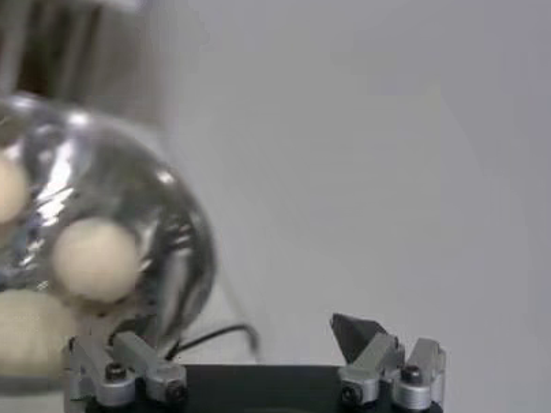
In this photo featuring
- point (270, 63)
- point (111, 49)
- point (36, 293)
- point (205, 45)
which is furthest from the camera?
point (111, 49)

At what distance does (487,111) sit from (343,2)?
0.802 feet

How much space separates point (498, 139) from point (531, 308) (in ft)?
0.47

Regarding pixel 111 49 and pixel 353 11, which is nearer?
pixel 353 11

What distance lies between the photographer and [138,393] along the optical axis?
14.2 cm

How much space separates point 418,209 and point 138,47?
90.5 cm

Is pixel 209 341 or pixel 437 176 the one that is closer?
pixel 437 176

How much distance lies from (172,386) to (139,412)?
0.01m

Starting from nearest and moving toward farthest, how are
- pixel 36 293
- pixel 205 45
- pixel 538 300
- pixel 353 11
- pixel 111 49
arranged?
pixel 36 293 → pixel 538 300 → pixel 353 11 → pixel 205 45 → pixel 111 49

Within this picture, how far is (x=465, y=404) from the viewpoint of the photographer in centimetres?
40.4

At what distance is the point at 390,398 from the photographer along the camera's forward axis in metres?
0.16

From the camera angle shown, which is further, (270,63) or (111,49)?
(111,49)

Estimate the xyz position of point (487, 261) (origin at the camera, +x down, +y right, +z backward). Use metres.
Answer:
(0.047, 0.179, -0.404)

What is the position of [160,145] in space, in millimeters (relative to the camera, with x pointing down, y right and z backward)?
(-128, -242, -928)

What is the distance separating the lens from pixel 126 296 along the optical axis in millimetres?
370

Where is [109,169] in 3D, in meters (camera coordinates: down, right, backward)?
(-0.037, -0.167, -0.441)

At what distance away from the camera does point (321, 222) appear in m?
0.56

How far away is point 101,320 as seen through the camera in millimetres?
343

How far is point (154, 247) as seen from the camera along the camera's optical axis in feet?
1.34

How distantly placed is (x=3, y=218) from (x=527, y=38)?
464 mm

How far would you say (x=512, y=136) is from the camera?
40.0 centimetres

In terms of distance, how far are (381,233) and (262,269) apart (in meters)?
0.21

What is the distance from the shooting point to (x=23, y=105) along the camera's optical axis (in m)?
0.41
